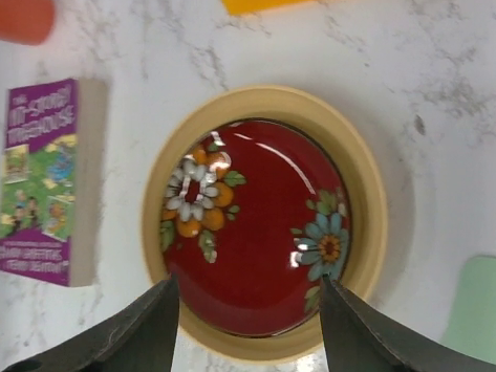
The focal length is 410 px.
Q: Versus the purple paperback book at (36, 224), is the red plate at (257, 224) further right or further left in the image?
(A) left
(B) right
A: B
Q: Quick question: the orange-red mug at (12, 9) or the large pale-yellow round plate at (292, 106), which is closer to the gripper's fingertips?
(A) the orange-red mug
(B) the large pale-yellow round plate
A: B
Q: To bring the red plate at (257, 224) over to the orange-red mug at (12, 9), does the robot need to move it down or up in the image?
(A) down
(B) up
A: B
